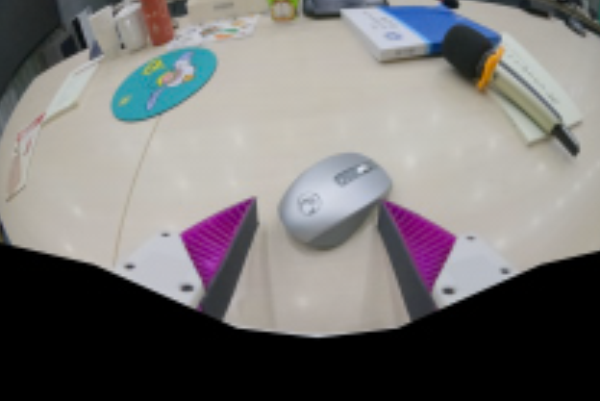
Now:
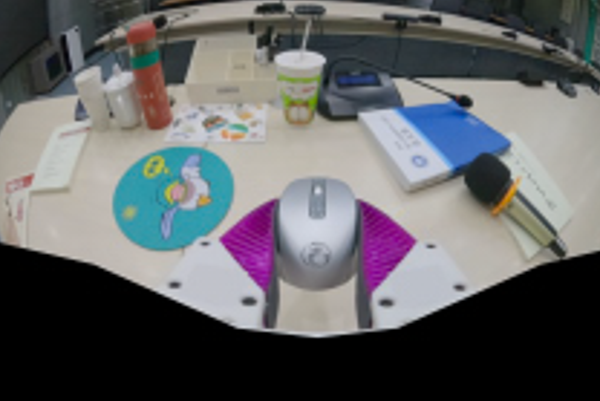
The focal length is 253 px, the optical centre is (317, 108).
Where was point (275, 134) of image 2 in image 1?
[262, 30]
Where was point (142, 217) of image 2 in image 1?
[134, 101]
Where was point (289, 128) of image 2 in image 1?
[276, 26]
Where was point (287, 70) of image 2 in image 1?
out of view
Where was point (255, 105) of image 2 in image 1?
[248, 16]
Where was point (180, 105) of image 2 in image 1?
[183, 27]
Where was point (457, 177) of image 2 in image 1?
[438, 56]
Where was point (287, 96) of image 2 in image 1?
out of view
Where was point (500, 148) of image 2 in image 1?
[488, 38]
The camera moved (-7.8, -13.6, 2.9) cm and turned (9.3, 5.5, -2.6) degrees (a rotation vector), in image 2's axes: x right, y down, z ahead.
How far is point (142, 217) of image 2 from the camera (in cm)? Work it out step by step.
Same point in image 1: (134, 101)
Lens distortion: too large to triangulate
Depth by eye ~ 27.5 cm
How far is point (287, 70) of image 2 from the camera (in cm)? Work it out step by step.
Same point in image 1: out of view, so can't triangulate
Depth by eye ~ 43.3 cm
